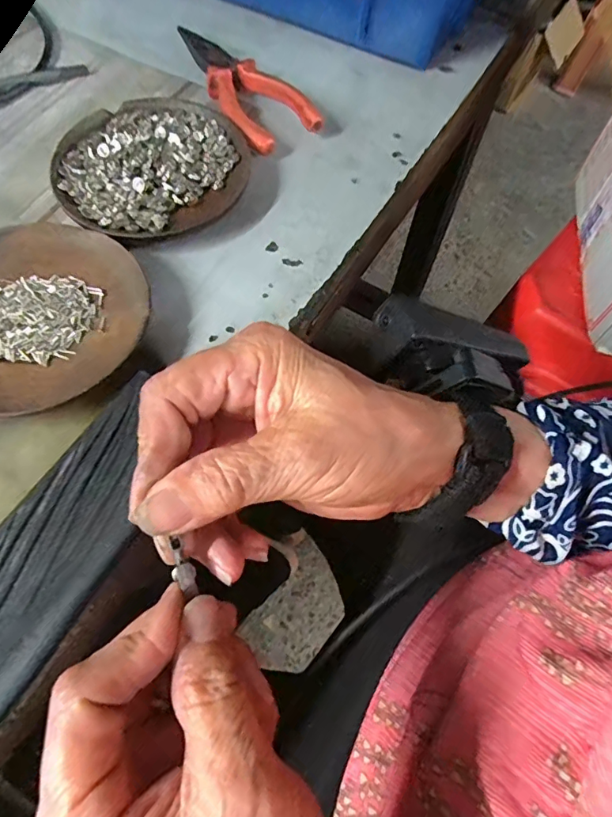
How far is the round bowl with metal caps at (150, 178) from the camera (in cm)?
30.0
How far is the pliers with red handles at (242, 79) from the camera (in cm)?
34.2
